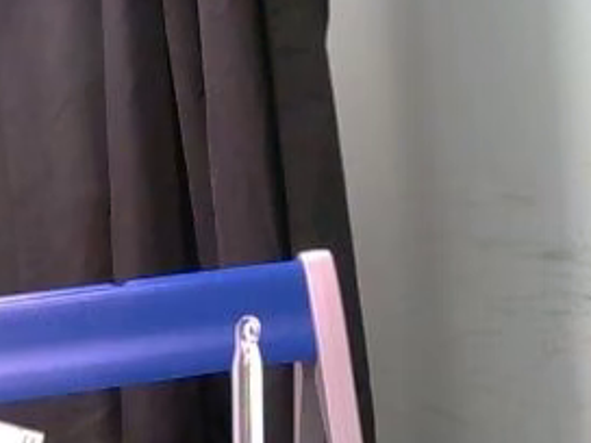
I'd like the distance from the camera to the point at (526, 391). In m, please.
1.072 m
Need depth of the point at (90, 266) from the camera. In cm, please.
113.9 cm
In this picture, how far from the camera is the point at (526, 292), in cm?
105.6 cm
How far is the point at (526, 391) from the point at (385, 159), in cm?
42.8 cm
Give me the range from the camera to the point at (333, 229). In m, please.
0.960 m
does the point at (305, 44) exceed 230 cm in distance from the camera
no
